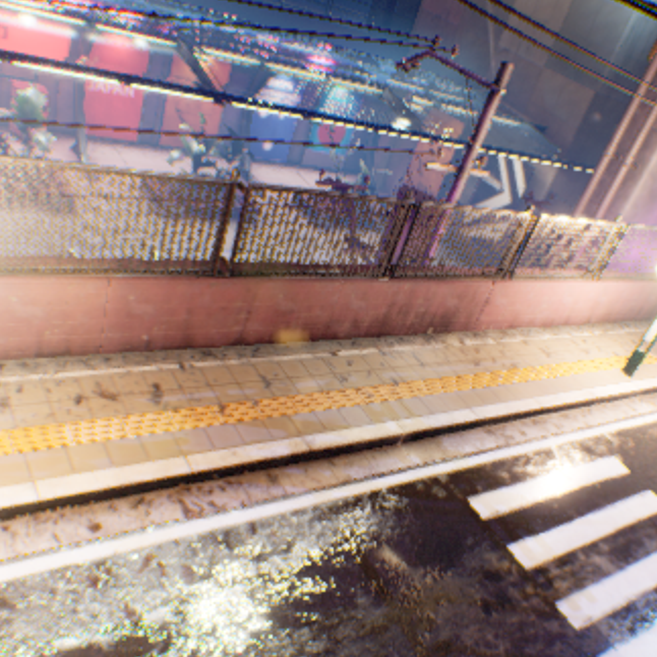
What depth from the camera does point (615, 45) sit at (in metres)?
24.6

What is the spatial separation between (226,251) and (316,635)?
66.2 ft

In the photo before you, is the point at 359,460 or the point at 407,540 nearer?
the point at 407,540

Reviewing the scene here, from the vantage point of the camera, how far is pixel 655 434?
10355 millimetres

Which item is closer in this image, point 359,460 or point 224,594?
point 224,594

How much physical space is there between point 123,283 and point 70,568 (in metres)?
3.03

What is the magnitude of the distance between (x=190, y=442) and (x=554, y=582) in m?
4.26

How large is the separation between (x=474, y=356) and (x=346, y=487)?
13.1ft

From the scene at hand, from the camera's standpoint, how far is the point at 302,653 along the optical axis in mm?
5419

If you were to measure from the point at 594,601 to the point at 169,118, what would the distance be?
28.6m

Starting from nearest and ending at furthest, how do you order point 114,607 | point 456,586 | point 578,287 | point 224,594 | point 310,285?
point 114,607 < point 224,594 < point 456,586 < point 310,285 < point 578,287

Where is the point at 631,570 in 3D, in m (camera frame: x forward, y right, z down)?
(7.38, 3.67, 2.94)

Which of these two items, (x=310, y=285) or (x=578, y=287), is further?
(x=578, y=287)

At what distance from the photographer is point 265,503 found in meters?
6.76

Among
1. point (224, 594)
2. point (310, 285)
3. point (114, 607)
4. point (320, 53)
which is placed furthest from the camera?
point (320, 53)

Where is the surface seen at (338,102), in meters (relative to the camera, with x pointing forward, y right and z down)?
(34.09, 0.72, -11.42)

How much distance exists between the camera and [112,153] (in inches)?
1156

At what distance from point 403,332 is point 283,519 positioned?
4.29 metres

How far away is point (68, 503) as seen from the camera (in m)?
6.02

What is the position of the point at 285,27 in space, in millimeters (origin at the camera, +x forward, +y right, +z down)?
(30824, -1753, -13604)

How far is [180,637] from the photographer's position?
529cm

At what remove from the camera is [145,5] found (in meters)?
20.5

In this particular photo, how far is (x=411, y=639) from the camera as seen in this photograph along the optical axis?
580 cm
